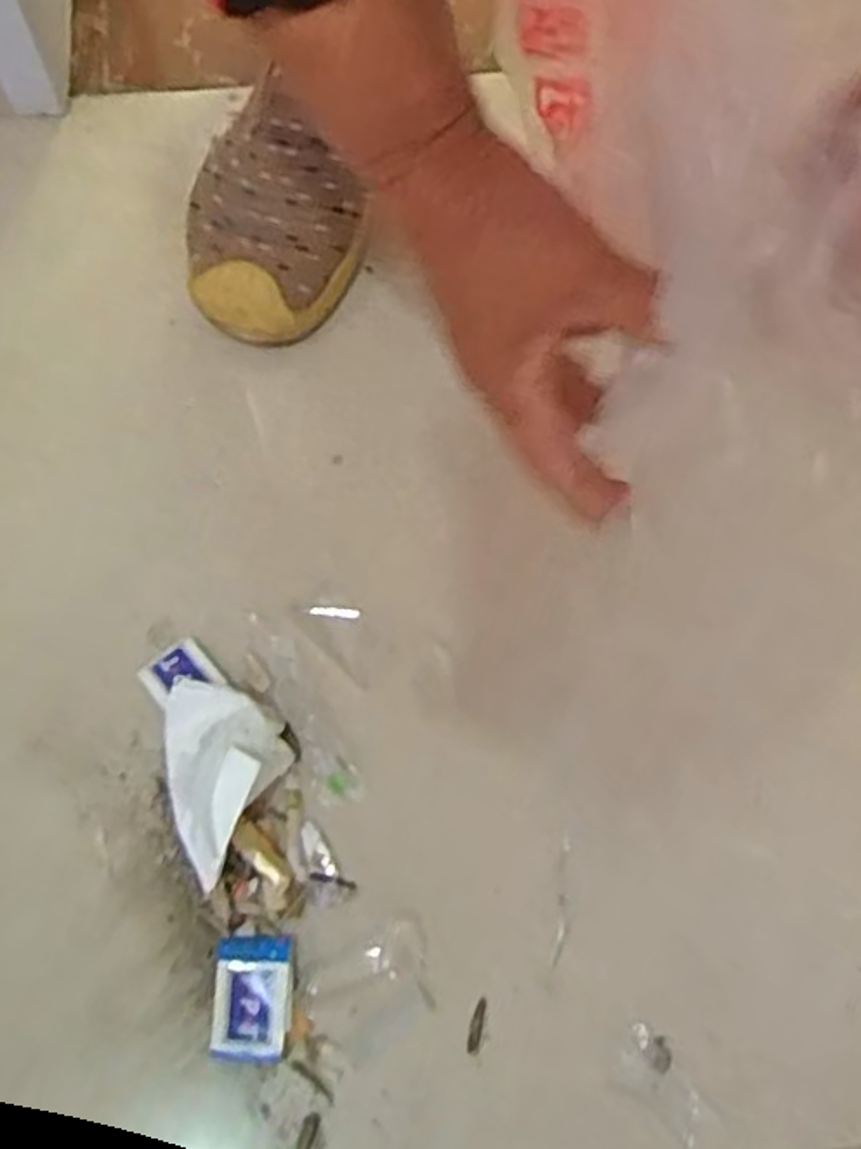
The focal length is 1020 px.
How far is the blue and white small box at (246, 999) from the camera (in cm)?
43.2
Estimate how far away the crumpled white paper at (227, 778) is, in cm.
44.9
